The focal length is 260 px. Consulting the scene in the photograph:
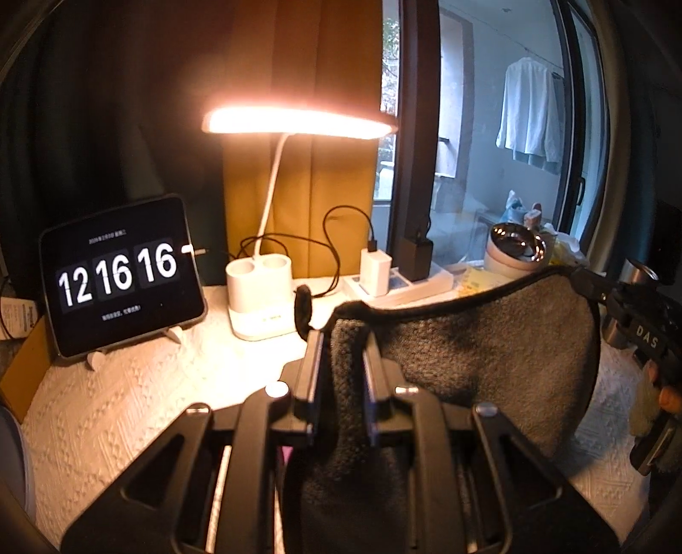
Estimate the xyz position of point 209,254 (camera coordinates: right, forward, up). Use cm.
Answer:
(-20.5, 38.0, 3.4)

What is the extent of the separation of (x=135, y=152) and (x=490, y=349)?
0.430 metres

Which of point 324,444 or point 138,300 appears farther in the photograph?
point 138,300

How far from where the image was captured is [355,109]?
0.167 meters

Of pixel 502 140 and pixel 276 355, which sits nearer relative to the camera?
pixel 276 355

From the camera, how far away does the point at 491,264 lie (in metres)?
0.412

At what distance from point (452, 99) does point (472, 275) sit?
221.3 centimetres

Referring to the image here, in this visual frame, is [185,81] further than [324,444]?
Yes

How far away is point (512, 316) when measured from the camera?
16.0 cm

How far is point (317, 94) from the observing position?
28.3 centimetres

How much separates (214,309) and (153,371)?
5.59 inches

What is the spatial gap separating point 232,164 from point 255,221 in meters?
0.092

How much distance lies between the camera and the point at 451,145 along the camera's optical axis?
1956 mm

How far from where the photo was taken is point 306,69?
256mm

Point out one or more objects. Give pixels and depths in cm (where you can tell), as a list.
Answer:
- lit white desk lamp (260,294): 33.9 cm
- white textured table cloth (128,409)
- dark grey towel (490,345): 14.8 cm
- tablet clock (124,277): 25.7 cm

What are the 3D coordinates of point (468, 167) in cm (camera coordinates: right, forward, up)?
(115.5, 199.1, 96.6)

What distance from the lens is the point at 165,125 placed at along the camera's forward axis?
9.83 inches

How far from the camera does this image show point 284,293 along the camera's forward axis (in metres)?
0.359
